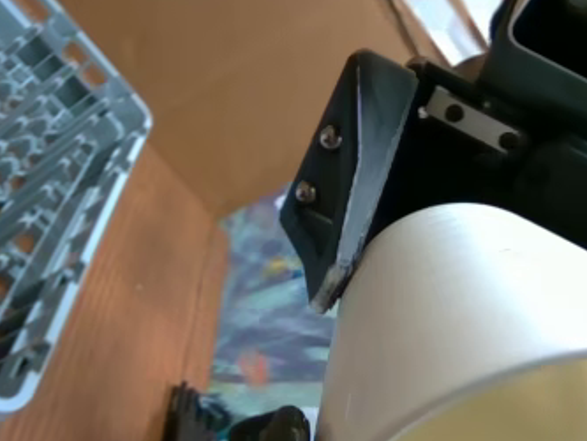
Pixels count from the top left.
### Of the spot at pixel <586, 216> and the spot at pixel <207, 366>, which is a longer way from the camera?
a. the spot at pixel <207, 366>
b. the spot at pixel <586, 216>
a

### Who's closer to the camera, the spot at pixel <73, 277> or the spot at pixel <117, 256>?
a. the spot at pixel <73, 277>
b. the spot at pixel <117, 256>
a

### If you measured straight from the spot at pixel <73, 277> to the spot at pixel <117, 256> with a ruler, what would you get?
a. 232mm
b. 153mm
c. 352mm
a

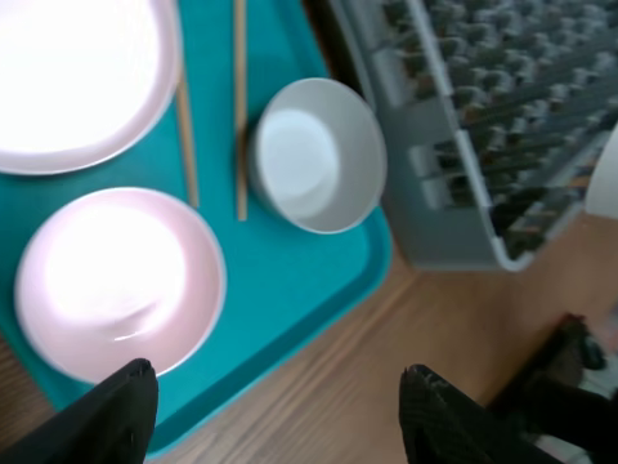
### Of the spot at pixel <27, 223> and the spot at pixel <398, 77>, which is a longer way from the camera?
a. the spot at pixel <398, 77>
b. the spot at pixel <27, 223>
a

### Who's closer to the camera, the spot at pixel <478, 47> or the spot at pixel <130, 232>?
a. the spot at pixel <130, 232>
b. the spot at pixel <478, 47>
a

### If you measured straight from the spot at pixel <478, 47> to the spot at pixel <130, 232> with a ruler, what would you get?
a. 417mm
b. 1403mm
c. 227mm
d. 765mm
a

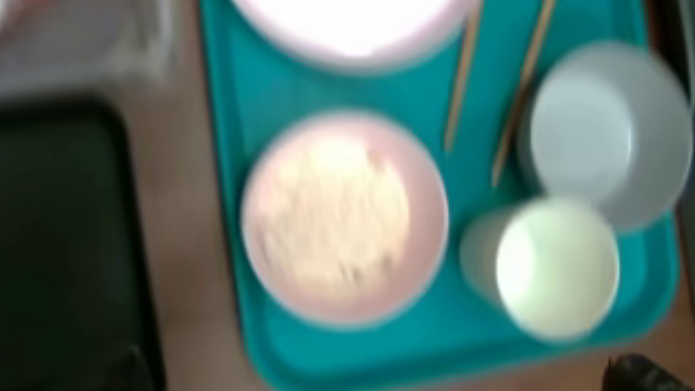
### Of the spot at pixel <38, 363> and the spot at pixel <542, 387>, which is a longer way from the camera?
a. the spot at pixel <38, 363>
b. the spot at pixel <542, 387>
b

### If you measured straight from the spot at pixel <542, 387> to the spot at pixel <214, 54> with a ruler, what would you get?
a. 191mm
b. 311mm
b

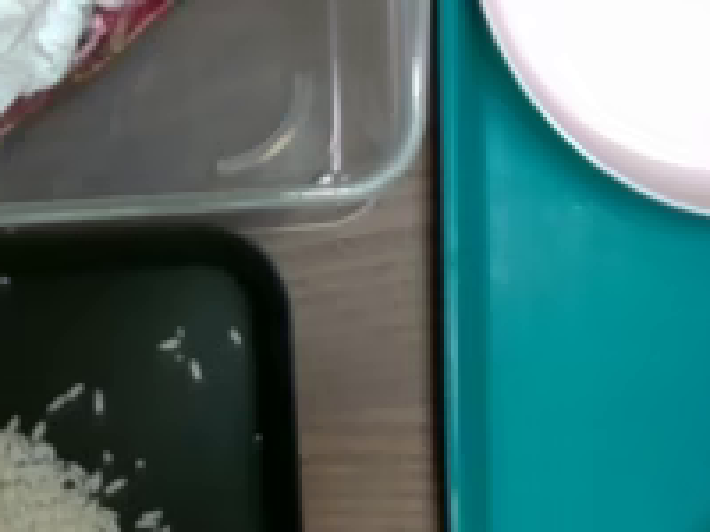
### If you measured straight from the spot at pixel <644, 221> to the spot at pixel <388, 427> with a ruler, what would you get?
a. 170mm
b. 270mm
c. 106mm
c

